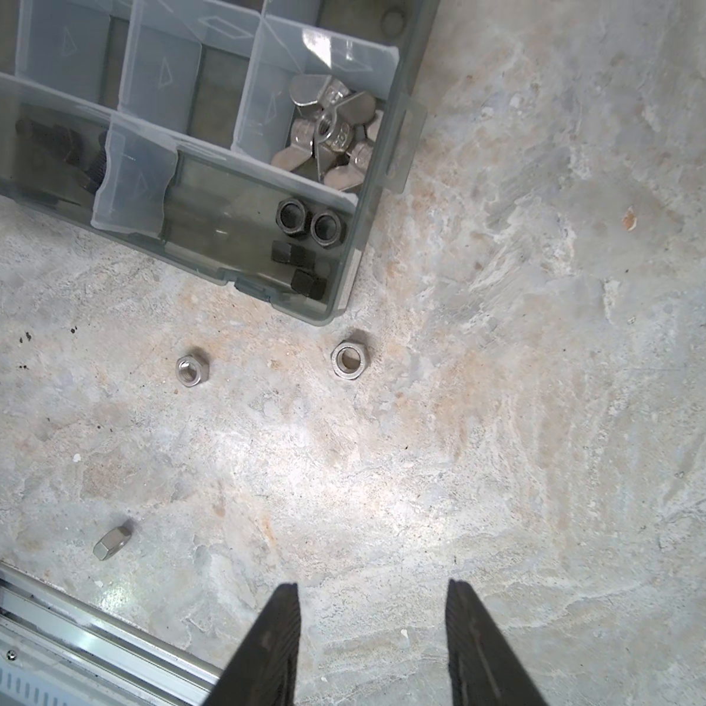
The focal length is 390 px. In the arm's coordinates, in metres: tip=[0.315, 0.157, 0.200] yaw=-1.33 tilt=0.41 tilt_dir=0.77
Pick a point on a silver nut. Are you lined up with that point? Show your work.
Silver nut: pixel (118, 535)
Spot straight below the gripper: (424, 425)
Gap right in the image ≈ -0.250 m
Gap up in the image ≈ -0.095 m
Image right, in the arm's axes = (cos(yaw), sin(yaw)) = (cos(-1.33), sin(-1.33)) = (0.238, -0.971)
Image up, in the arm's axes = (-sin(yaw), cos(yaw)) = (0.971, 0.238)
Move = gap right * image right + gap up * image up = -0.250 * (0.238, -0.971) + (-0.095) * (0.971, 0.238) = (-0.152, 0.220) m
Goal = tip + move = (0.315, 0.157) + (-0.152, 0.220) = (0.163, 0.377) m
Length of the move = sqrt((-0.152)^2 + 0.220^2) = 0.267 m
Lined up (within 0.02 m)? 0.267 >= 0.02, so no
